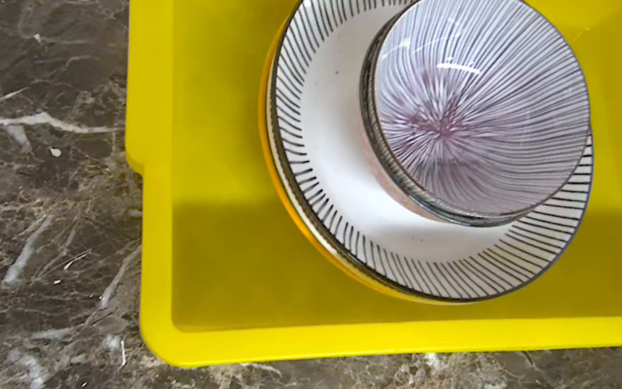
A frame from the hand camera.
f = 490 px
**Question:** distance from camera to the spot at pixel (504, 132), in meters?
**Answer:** It's roughly 0.294 m from the lens.

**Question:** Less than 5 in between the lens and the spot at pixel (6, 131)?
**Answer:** no

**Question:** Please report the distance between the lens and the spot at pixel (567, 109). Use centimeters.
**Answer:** Somewhere near 26.9 cm.

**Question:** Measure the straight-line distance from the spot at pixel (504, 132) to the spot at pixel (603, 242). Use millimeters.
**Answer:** Estimated: 150 mm.

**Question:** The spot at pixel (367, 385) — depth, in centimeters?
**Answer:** Somewhere near 30.5 cm.

